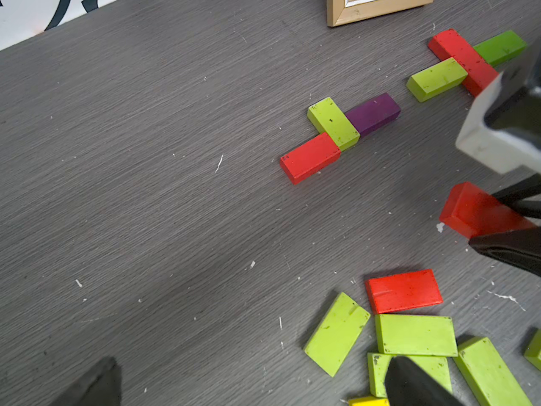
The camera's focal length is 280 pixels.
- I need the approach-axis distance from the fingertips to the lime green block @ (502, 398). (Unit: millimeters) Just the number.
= 73
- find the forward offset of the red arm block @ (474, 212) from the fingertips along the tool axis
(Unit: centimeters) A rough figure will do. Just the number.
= 12
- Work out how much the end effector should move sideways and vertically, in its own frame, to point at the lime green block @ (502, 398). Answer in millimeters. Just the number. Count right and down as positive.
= (196, 131)
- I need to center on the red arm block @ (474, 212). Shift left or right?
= right
